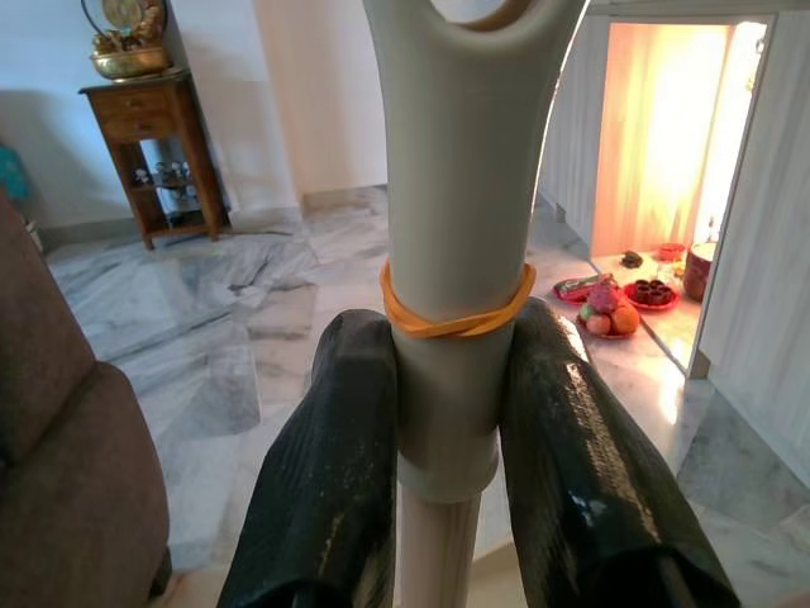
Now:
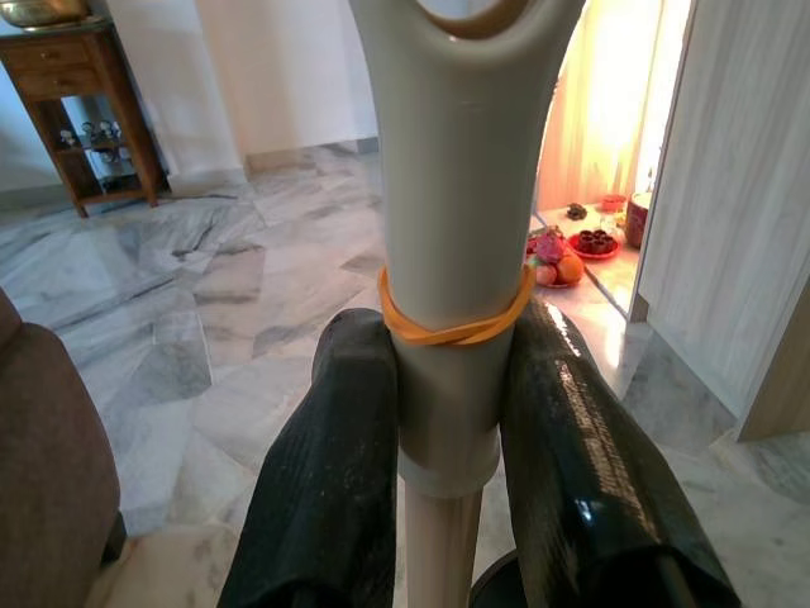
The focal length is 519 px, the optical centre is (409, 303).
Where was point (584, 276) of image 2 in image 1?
[639, 328]
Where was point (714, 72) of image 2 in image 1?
[785, 129]
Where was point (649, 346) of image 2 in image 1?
[711, 406]
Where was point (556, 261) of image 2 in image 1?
[610, 311]
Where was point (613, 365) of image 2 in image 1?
[669, 421]
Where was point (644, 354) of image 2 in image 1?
[706, 414]
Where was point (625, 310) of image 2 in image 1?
[684, 366]
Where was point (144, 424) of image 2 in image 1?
[195, 457]
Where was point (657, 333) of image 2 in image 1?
[719, 393]
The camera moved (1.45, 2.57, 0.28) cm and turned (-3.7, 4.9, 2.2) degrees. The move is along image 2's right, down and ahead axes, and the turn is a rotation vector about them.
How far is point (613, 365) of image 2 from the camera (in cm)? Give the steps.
Match in image 1: (669, 421)
Lens distortion: small
Corrected for the turn = (669, 421) rotated by (3.7, -4.9, -2.2) degrees = (616, 374)
Parallax in y = 374 - 365 = 9 px, too small to triangulate
Depth by eye ≈ 116.3 cm
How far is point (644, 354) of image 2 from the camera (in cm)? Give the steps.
Match in image 1: (706, 414)
Lens distortion: small
Corrected for the turn = (706, 414) rotated by (3.7, -4.9, -2.2) degrees = (650, 365)
Parallax in y = 365 - 354 = 11 px
Pixels from centre = 365 - 303 = 62 px
Depth = (focal length * move down - pixels from centre * move ahead) / parallax = (519 * 2.57 - 62 * 0.28) / 11 = (1333.83 - 17.36) / 11 = 1316.47 / 11 = 119.7 cm
